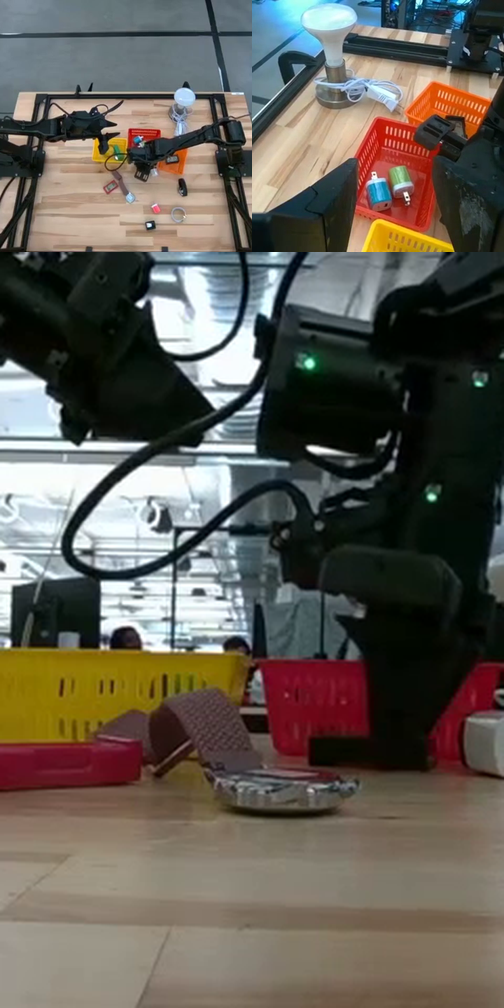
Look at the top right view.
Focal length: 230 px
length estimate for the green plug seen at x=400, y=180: 2.1 in
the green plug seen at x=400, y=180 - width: 1.1 in
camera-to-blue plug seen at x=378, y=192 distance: 11.7 in
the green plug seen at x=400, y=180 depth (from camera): 12.2 in
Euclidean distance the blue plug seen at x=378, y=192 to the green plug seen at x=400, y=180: 1.4 in
